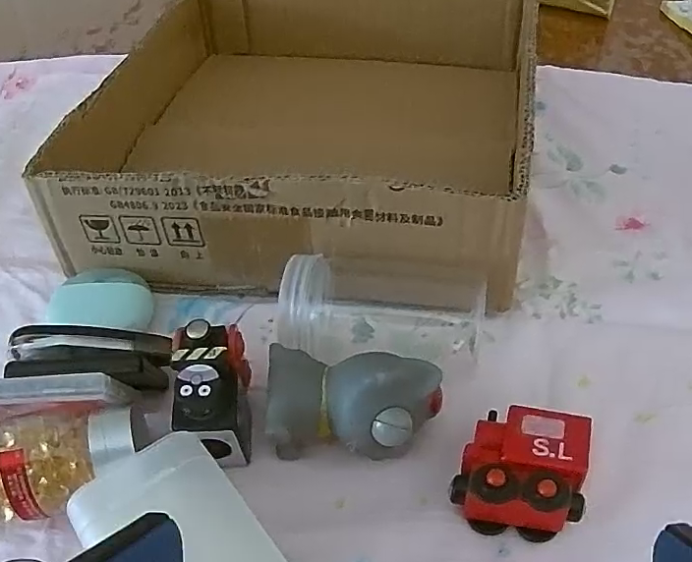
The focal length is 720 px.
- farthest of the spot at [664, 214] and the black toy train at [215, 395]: the spot at [664, 214]
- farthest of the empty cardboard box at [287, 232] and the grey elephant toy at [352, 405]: the empty cardboard box
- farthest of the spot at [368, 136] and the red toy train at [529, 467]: the spot at [368, 136]
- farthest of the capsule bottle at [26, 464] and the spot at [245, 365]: the spot at [245, 365]
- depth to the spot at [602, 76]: 53.0 centimeters
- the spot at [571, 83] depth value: 52.3 centimeters
